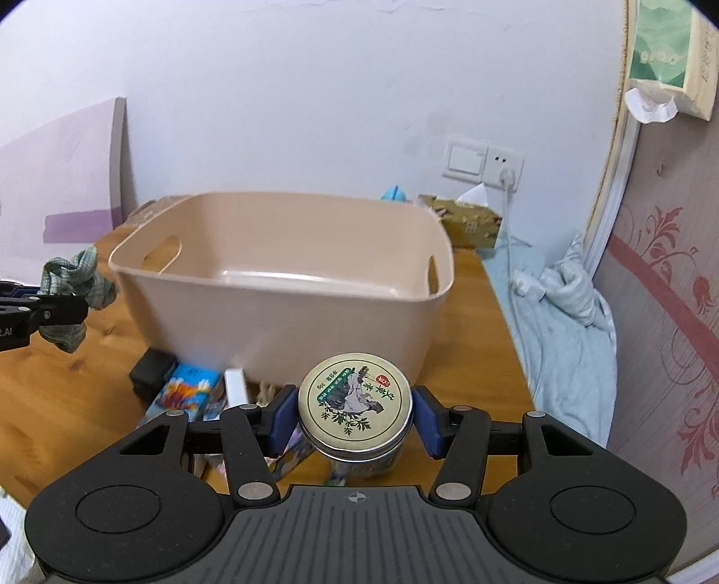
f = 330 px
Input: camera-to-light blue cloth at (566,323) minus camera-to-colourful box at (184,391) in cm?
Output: 27.0 cm
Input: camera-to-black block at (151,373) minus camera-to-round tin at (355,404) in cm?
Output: 12.5 cm
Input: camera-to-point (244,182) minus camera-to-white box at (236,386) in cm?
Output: 44.8 cm
